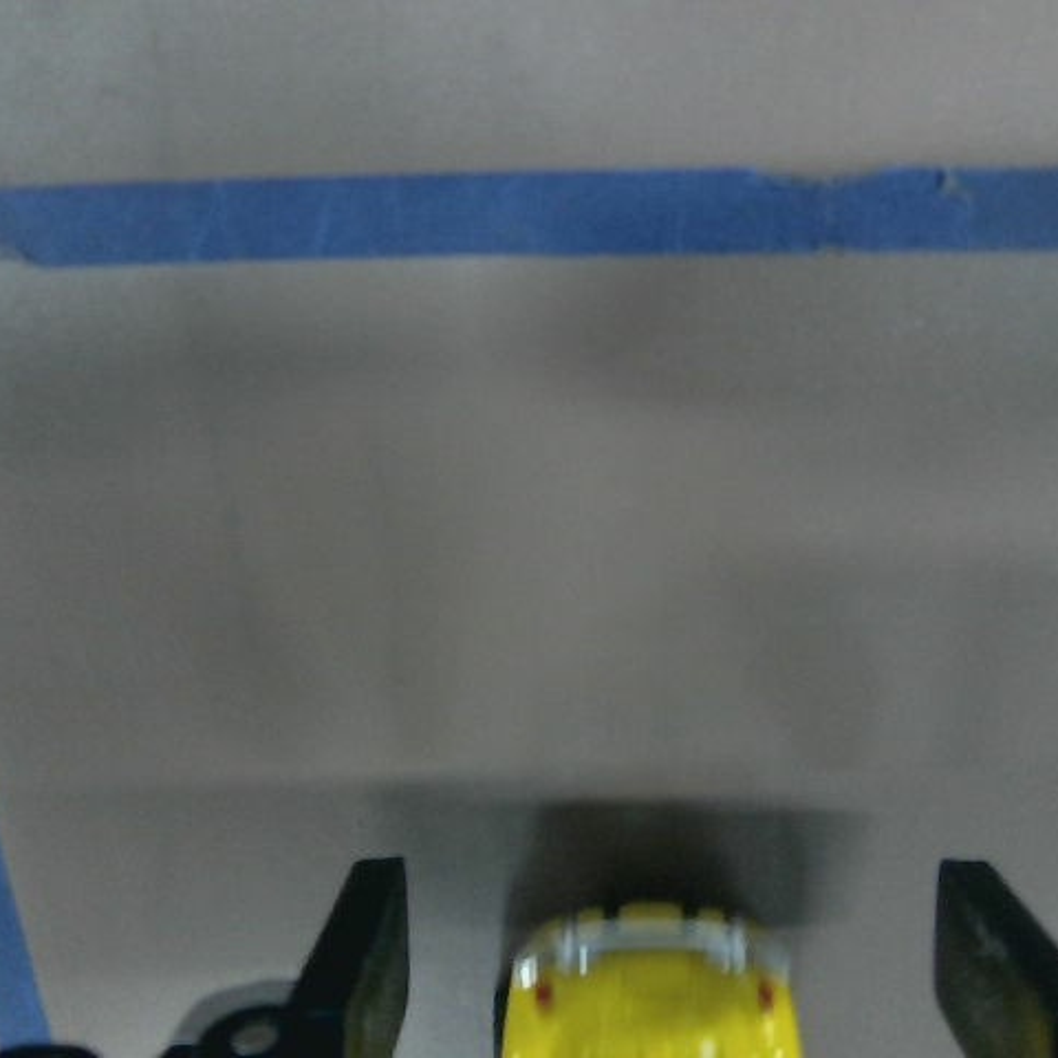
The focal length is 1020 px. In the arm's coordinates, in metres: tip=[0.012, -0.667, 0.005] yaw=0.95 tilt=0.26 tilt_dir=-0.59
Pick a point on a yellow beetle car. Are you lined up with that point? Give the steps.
Yellow beetle car: at (646, 981)
Where the gripper would land: (658, 852)
Error right in the picture: about -0.004 m
Error up in the picture: about -0.010 m
Picture right, in the arm's axes = (cos(yaw), sin(yaw)) = (cos(0.95), sin(0.95)) = (0.582, 0.813)
Picture up, in the arm's axes = (-sin(yaw), cos(yaw)) = (-0.813, 0.582)
Move = error right * picture right + error up * picture up = -0.004 * (0.582, 0.813) + (-0.010) * (-0.813, 0.582) = (0.006, -0.009) m
Goal = tip + move = (0.012, -0.667) + (0.006, -0.009) = (0.018, -0.676) m
Length of the move = sqrt(0.006^2 + (-0.009)^2) = 0.011 m
Lined up (within 0.02 m)? 0.011 < 0.02, so yes
